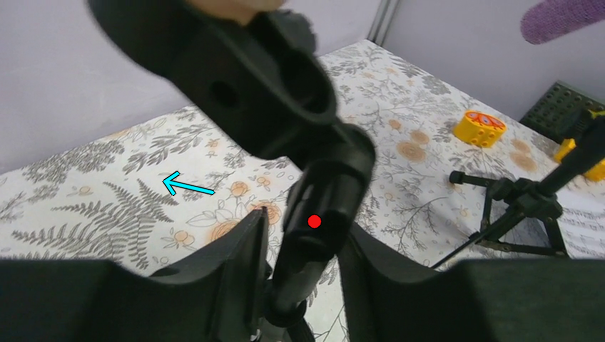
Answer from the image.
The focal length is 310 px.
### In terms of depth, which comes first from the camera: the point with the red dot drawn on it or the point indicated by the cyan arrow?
the point with the red dot drawn on it

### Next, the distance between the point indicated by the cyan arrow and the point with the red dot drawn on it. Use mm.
approximately 265 mm

